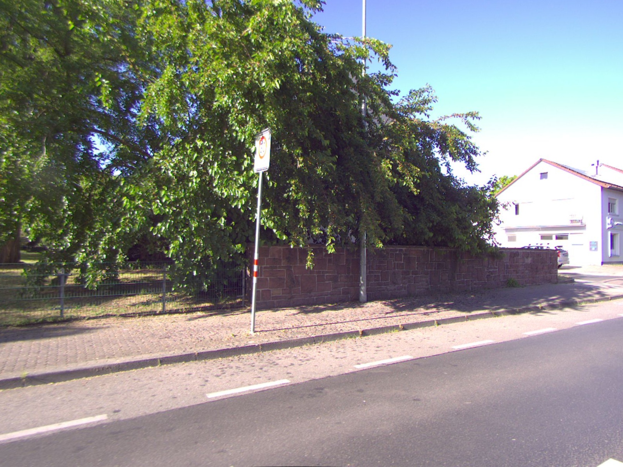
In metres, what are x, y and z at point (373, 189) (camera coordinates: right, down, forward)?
(1.32, -0.90, 8.17)

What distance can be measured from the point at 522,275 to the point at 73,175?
14831mm

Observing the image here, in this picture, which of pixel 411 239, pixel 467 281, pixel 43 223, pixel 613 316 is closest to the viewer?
pixel 43 223

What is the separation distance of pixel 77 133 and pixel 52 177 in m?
1.05

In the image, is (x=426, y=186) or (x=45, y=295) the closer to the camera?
(x=45, y=295)

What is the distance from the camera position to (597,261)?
99.0 ft

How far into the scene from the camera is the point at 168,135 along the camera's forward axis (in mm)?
8384

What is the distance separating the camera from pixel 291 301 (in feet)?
30.1

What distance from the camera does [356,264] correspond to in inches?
403

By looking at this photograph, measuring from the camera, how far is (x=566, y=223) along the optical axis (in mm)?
33195

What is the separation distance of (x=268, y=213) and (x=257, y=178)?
1644 millimetres

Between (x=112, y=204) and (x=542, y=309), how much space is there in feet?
34.0

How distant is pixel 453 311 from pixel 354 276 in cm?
262

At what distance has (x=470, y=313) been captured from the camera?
8.78 meters

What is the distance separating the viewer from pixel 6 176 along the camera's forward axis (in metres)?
6.63

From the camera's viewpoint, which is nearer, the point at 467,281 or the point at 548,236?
the point at 467,281

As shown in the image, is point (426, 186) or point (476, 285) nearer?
point (426, 186)

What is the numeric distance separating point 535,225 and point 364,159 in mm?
32674

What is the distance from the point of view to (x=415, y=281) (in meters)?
11.5

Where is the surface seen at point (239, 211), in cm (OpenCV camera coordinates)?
(-159, -48, 840)

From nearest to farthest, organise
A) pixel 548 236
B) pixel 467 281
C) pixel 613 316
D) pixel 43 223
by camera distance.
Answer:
pixel 43 223 < pixel 613 316 < pixel 467 281 < pixel 548 236

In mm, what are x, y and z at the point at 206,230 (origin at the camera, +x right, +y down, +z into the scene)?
(-2033, -45, 7355)

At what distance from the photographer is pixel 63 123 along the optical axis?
319 inches
